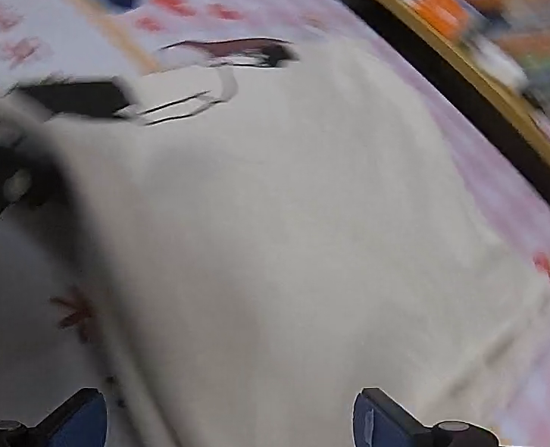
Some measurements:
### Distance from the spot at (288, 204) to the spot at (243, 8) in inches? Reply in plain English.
Measured in 3D, the distance from the spot at (243, 8) to the spot at (288, 204) is 9.3 inches.

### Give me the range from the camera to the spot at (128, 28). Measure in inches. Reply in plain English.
The distance from the camera to the spot at (128, 28) is 13.4 inches.

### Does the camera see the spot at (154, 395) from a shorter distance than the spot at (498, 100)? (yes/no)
Yes

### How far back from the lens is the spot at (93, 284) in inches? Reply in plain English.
The distance between the lens and the spot at (93, 284) is 7.8 inches.

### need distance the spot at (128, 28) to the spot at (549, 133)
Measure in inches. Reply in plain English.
The spot at (128, 28) and the spot at (549, 133) are 17.0 inches apart.

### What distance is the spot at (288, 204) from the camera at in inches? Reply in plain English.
The spot at (288, 204) lies at roughly 11.5 inches from the camera.

